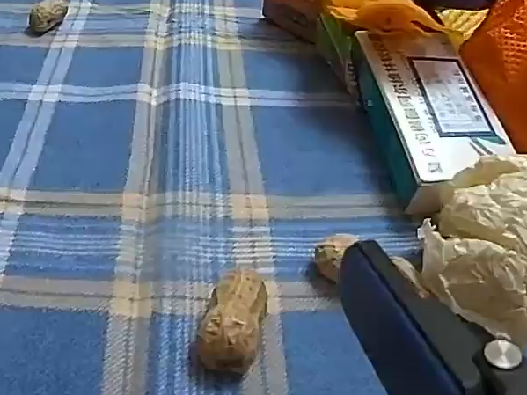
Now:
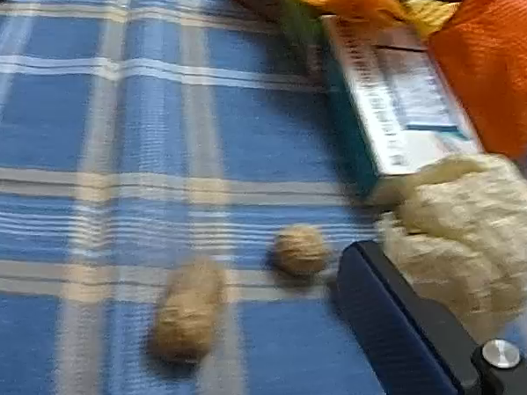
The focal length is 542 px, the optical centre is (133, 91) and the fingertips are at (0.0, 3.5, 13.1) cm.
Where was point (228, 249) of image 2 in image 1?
[271, 262]
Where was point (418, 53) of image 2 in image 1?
[451, 62]
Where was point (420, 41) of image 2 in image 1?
[453, 51]
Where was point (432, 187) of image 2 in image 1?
[467, 190]
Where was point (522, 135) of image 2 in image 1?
out of view
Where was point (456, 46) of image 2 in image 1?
[487, 52]
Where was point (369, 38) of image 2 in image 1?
[402, 50]
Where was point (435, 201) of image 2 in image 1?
[470, 203]
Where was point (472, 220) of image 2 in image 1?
[507, 219]
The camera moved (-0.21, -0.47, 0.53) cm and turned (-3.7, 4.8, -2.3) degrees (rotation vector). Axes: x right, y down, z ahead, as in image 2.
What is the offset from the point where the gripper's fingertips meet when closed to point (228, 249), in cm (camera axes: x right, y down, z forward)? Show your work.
In image 1: (271, 262)
Lens distortion: too large to triangulate
Depth ≈ 16.2 cm
Right of the camera ≈ 2.9 cm
Down from the camera ≈ 4.9 cm
From the fingertips = (right, down, depth) - fingertips = (2.9, 4.9, 16.2) - (0.0, 3.5, 13.1) = (2.9, 1.4, 3.1) cm
Between the fingers? no
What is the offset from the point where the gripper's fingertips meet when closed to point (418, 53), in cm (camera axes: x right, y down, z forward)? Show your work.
In image 1: (451, 62)
Lens distortion: too large to triangulate
Depth ≈ 21.2 cm
Right of the camera ≈ 12.4 cm
Down from the camera ≈ -1.7 cm
From the fingertips = (right, down, depth) - fingertips = (12.4, -1.7, 21.2) - (0.0, 3.5, 13.1) = (12.4, -5.2, 8.1) cm
Between the fingers? no
